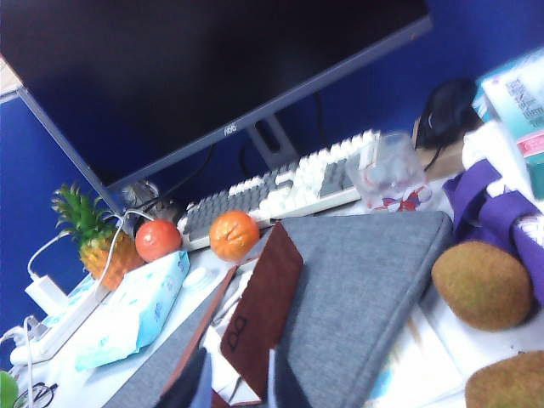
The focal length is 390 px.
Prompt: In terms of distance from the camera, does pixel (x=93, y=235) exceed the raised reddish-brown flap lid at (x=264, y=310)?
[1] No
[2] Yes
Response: 2

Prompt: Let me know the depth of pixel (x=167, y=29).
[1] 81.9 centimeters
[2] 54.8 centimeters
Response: 2

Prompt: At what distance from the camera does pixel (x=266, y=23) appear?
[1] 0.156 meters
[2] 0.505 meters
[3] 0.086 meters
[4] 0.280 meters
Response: 2

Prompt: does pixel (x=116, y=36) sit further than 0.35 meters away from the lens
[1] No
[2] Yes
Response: 2

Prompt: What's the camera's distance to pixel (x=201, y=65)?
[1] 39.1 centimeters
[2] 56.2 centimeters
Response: 2

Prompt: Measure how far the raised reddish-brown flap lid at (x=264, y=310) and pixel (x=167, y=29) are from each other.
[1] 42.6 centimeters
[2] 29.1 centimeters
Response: 1

